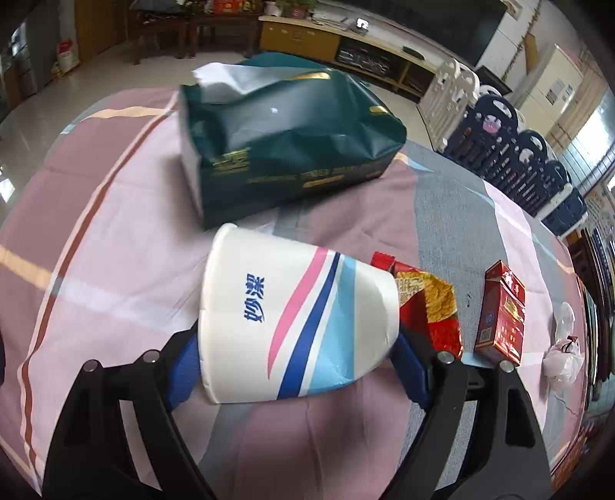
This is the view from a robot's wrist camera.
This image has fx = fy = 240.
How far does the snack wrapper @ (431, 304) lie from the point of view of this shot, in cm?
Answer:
roughly 12.1 cm
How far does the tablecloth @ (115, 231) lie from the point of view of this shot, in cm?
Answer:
roughly 12.9 cm
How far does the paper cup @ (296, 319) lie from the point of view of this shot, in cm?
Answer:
roughly 8.9 cm
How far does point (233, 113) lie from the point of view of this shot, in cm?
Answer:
roughly 10.2 cm
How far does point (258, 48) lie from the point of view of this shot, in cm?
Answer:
roughly 143.0 cm
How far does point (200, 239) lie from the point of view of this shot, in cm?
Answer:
roughly 13.9 cm
